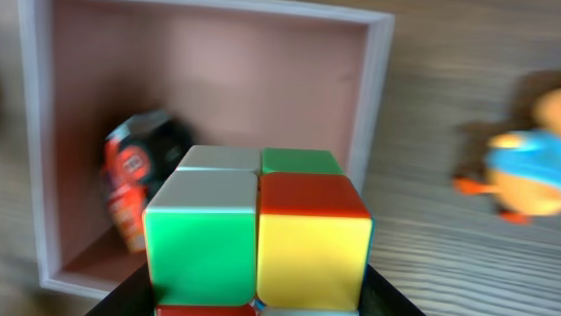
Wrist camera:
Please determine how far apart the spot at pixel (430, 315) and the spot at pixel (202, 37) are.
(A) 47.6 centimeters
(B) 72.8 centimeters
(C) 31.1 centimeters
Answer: (C)
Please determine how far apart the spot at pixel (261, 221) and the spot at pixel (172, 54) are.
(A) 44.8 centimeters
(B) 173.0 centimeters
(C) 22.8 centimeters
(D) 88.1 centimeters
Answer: (C)
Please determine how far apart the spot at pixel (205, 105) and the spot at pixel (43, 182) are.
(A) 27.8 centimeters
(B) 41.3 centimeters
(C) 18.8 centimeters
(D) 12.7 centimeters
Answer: (D)
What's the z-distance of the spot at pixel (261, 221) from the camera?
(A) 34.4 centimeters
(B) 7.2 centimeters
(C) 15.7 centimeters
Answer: (B)
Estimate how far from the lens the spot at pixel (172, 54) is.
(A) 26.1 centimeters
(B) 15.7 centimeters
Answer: (A)
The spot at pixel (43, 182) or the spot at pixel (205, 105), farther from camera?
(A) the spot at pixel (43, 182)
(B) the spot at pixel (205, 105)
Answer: (B)
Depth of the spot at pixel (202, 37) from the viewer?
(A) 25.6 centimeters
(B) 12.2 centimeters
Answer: (A)
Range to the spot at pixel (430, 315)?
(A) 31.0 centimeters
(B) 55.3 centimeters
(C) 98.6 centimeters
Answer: (A)
